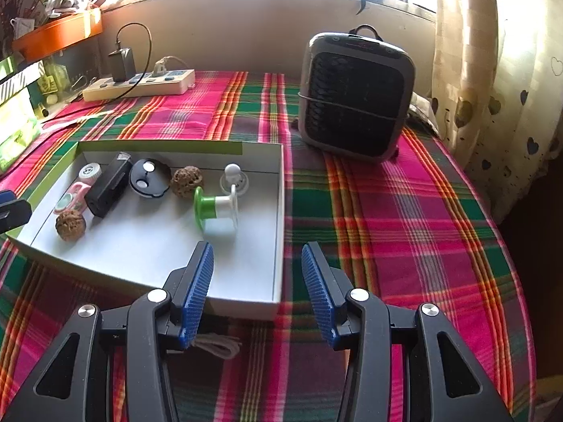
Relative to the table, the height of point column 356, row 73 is 10.0cm.
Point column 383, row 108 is 7.4cm above the table.
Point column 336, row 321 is 8.1cm above the table.
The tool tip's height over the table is 4.4cm.
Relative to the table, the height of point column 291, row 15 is 12.7cm.
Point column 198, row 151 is 2.4cm above the table.
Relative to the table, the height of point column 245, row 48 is 4.0cm.
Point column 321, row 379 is 0.0cm above the table.
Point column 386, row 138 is 4.4cm above the table.
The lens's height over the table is 15.9cm.
